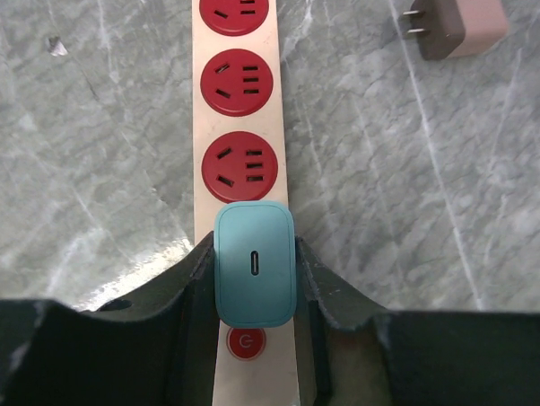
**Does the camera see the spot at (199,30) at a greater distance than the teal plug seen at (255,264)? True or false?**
true

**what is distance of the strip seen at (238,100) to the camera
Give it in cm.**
16.9 centimeters

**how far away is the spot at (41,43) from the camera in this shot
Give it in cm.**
20.3 centimeters

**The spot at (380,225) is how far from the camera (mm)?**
205 millimeters

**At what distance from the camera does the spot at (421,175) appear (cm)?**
21.3 centimeters

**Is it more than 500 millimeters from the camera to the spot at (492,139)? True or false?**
false

